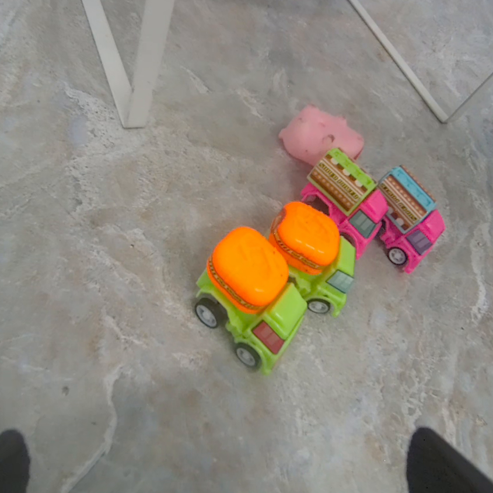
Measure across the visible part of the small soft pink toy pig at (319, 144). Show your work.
Actual size ≈ 3.4 cm
Edges: (303, 161), (344, 119)
Size in pixels = √((344 - 303)² + (161 - 119)²) = 59 px
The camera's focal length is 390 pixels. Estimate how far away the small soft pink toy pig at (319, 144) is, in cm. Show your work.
Distance from the camera = focal length × actual size / size in pixels = 390 × 3.4 / 59 = 22.5 cm
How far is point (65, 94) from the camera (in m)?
0.210
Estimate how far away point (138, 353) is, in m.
0.154
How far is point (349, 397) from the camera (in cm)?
17.6
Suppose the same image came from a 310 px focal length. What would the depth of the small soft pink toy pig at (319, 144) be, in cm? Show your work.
Distance from the camera = focal length × actual size / size in pixels = 310 × 3.4 / 59 = 17.9 cm
